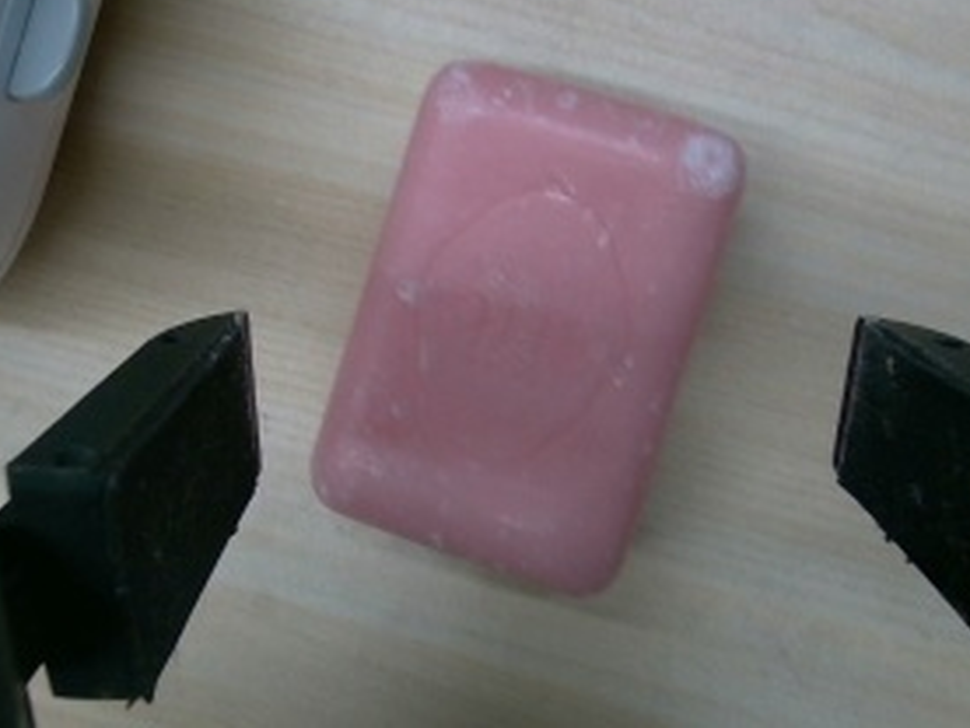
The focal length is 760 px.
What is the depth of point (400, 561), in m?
0.151
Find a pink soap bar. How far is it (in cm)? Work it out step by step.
Pixel: (569, 194)
Edges: (452, 551), (599, 95)
Apparent size = sqrt((599 - 452)^2 + (551 - 95)^2) = 479 px
Physical size: about 7.6 cm
Distance = focal length * physical size / apparent size = 760 * 7.6 / 479 = 12.1 cm
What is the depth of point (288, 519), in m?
0.153
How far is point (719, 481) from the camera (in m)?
0.144
